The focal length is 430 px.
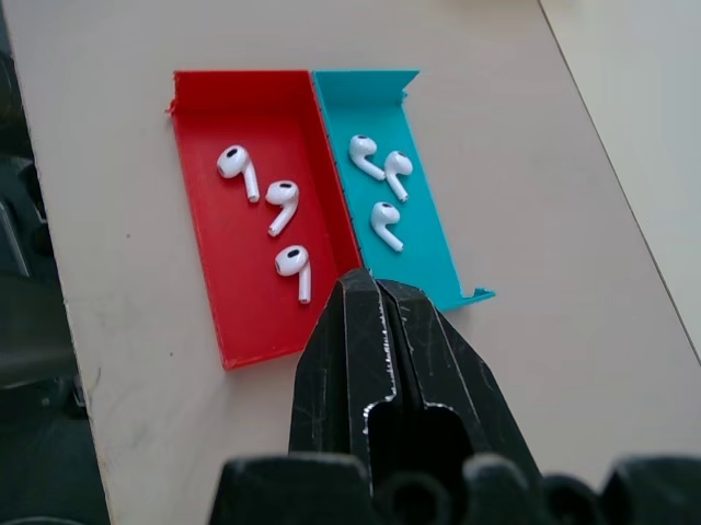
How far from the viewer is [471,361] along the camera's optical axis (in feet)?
0.221

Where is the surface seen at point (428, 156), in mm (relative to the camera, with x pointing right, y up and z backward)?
(59, 73, -300)

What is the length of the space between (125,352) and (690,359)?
38.7 cm

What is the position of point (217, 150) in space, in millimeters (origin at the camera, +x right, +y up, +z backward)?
(-71, 63, -242)

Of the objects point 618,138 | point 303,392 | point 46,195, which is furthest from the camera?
point 618,138

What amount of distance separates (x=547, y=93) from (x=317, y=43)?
200 mm

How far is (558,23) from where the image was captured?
0.391 metres

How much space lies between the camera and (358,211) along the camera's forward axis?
262 millimetres

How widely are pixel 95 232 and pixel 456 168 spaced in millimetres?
228

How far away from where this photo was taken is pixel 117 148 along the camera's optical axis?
9.14 inches

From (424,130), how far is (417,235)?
0.280 feet

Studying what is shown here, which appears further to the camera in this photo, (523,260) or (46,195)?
(523,260)

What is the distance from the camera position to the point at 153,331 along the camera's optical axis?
0.212 m

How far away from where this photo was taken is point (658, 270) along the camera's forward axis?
1.118 feet

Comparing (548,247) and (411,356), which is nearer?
(411,356)

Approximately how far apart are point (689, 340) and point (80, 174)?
432 millimetres

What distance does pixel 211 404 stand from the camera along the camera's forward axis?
0.695 feet

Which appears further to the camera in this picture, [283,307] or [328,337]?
[283,307]

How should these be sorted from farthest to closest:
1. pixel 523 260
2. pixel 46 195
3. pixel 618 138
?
pixel 618 138 > pixel 523 260 > pixel 46 195

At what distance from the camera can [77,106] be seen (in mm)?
231

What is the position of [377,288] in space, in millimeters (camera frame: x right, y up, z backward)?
(6, -5, -80)

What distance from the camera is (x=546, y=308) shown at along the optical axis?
29.3 cm

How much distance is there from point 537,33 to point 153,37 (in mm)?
318
